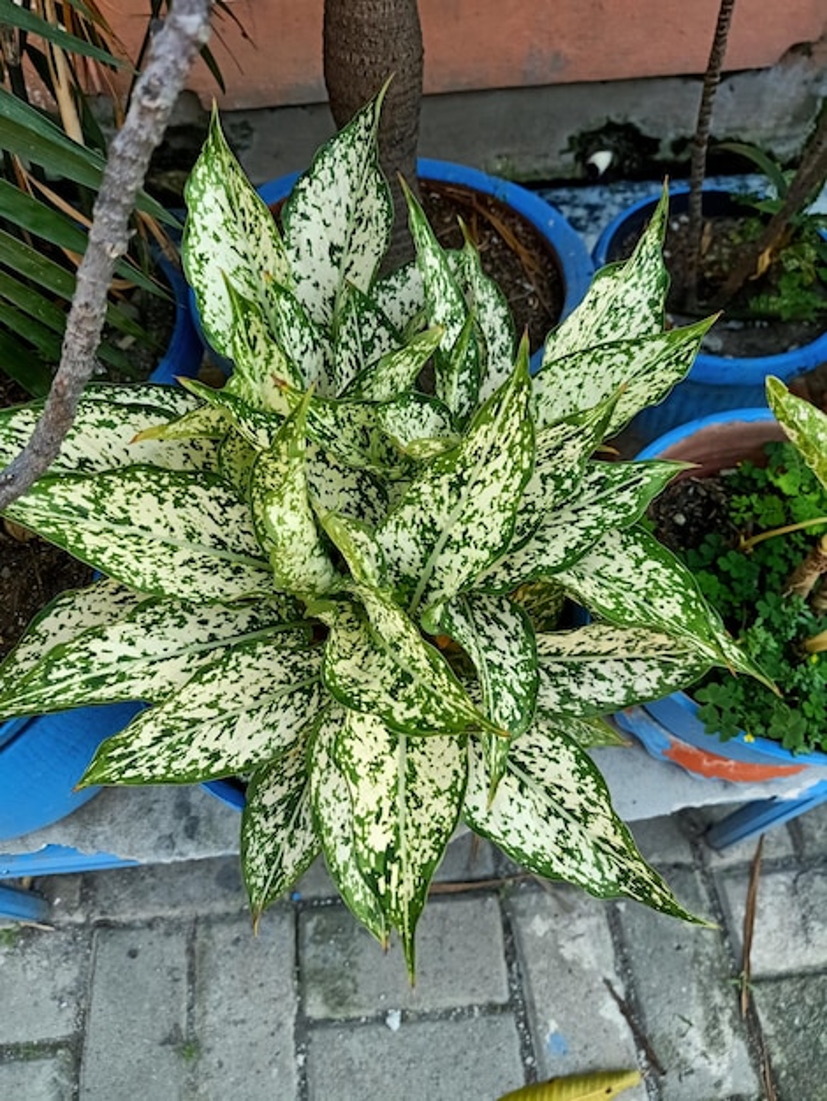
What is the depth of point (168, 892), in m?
1.446
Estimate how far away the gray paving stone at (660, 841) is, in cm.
147.7
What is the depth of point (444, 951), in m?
1.390
